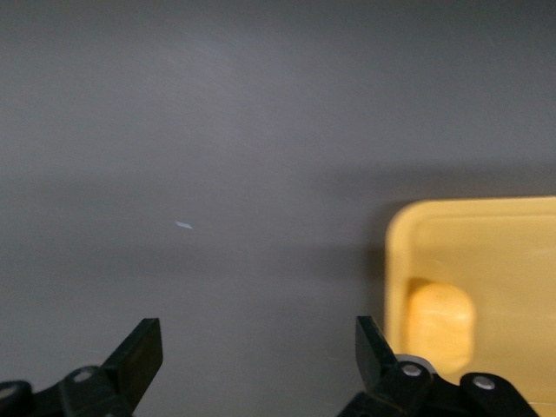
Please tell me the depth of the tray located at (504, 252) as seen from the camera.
12.7 inches
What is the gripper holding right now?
The gripper doesn't seem to be holding anything, as the space between its fingers is empty.
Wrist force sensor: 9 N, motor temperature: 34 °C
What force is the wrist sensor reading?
9 N
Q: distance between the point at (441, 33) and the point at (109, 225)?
15.1 inches
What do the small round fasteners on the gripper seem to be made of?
Metal
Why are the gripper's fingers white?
They aren't white; the gripper's fingers are black.
